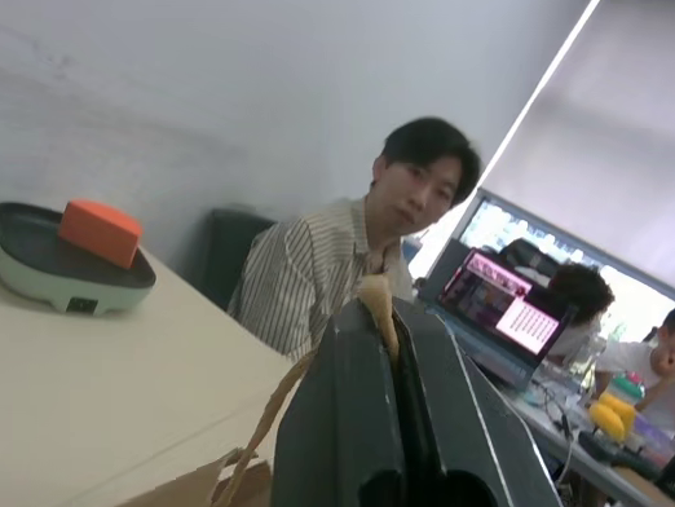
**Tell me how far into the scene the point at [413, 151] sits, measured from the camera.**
101.9 centimetres

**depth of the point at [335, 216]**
115.3 centimetres

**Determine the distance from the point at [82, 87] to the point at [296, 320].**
60.0 centimetres

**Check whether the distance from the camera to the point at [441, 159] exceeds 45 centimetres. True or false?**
true

